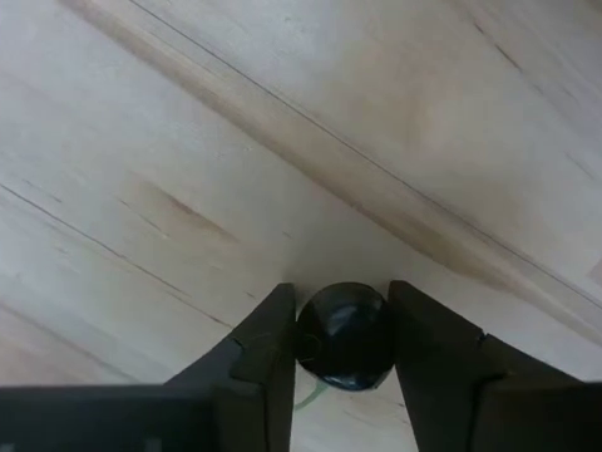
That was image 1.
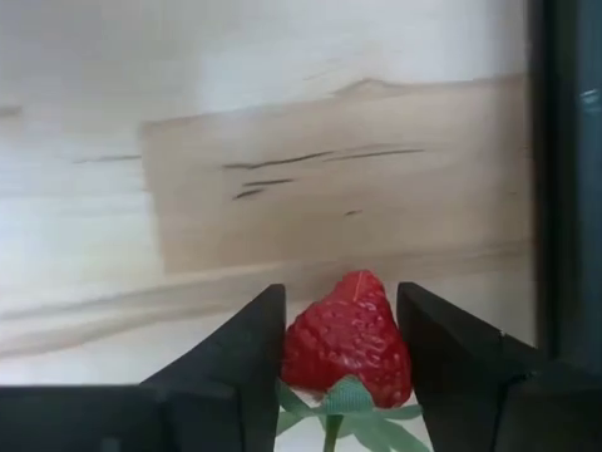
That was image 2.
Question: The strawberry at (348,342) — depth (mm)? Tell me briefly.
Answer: That's 86 millimetres.

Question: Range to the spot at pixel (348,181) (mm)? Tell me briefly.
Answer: Maybe 110 millimetres.

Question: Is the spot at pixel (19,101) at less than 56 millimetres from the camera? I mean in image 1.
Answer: no

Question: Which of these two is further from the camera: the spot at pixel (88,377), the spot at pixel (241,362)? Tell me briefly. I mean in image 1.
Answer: That's the spot at pixel (88,377).

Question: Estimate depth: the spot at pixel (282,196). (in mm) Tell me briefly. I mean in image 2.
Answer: About 111 millimetres.

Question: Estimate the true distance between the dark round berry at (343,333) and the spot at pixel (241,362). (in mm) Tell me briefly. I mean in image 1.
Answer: Just about 34 millimetres.

